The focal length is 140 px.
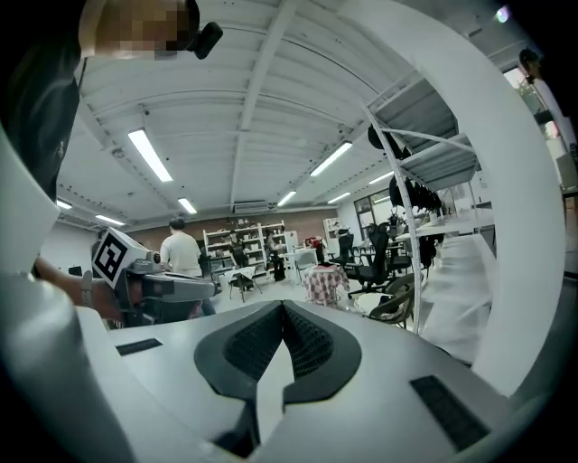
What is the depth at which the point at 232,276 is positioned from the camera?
2789 millimetres

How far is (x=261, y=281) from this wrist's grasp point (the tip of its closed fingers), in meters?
4.045

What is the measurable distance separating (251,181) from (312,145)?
5.460 feet

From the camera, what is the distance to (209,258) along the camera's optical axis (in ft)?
11.939

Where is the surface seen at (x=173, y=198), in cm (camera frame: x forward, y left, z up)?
(301.2, 300.7, 87.7)

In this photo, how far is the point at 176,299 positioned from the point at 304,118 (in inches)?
96.23

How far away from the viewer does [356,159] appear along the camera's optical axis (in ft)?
9.473

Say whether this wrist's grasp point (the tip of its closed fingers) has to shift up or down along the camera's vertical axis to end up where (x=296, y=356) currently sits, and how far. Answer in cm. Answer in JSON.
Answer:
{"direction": "down", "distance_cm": 3.1}

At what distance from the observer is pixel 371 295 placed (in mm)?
1118

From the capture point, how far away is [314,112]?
5.369 feet

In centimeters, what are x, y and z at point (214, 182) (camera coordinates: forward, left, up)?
(287.9, 167.5, 114.1)

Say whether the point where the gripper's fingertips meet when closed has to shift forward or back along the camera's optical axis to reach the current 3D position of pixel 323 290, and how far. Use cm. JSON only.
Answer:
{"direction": "forward", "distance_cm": 139.7}

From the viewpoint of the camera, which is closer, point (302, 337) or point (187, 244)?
point (302, 337)

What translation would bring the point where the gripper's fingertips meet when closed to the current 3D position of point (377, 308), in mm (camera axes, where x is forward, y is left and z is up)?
(677, -637, -487)

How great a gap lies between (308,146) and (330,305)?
2694 mm

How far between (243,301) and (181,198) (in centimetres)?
264.6

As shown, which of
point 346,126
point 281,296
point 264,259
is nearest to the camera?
point 346,126

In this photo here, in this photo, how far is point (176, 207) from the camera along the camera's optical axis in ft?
11.504

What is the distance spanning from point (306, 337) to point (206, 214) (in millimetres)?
4918

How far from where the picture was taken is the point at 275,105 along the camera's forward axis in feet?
4.741

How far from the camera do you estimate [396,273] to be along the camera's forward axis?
1.801 metres

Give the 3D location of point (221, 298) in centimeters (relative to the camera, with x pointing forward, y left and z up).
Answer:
(274.7, 146.1, -151.9)

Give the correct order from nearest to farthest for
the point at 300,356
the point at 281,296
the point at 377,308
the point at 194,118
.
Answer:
the point at 300,356
the point at 377,308
the point at 194,118
the point at 281,296

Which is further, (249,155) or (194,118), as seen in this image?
(249,155)

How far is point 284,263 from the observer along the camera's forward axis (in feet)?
12.429

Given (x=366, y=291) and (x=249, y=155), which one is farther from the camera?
(x=249, y=155)

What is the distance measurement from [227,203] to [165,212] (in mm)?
1993
